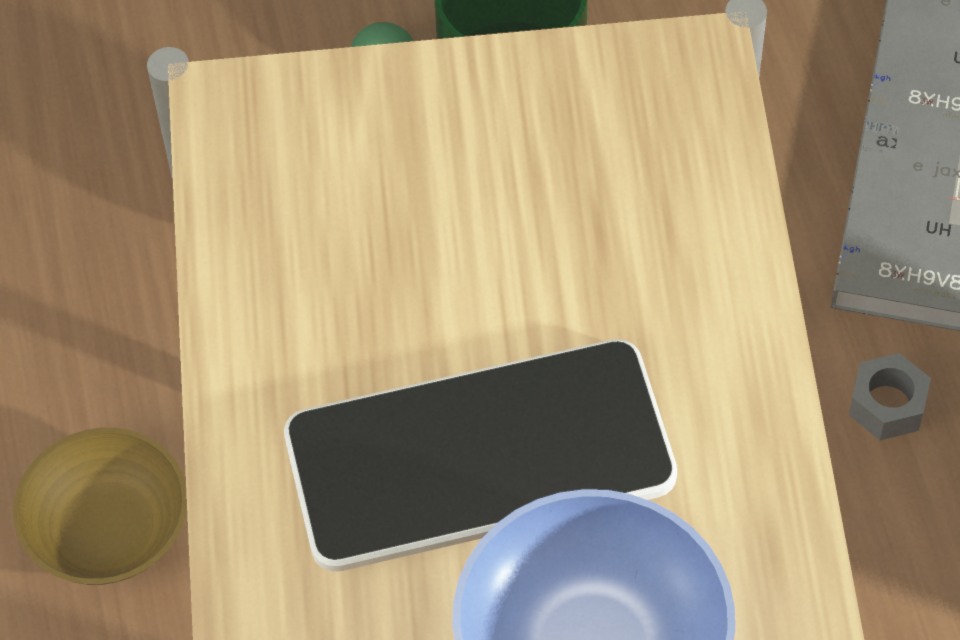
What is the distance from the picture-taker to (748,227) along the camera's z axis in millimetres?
1093

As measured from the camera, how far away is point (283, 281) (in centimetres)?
108.4

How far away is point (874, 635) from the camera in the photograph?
4.364 feet

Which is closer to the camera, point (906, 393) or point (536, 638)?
point (536, 638)

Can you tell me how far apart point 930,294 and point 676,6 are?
9.92 inches

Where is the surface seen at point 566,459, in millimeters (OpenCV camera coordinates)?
(35, 56, 1029)

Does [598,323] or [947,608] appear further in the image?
[947,608]

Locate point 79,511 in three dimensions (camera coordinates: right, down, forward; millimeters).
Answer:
(-214, 102, 1372)

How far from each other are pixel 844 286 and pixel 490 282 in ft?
1.267

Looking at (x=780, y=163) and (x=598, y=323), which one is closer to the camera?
(x=598, y=323)

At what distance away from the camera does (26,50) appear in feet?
5.030

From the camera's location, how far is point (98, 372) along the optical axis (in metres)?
1.420

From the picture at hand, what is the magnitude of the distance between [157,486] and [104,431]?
0.133 feet

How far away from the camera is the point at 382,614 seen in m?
1.006

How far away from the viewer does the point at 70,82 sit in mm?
1520

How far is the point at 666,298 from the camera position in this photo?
42.35 inches

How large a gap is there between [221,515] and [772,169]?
281mm
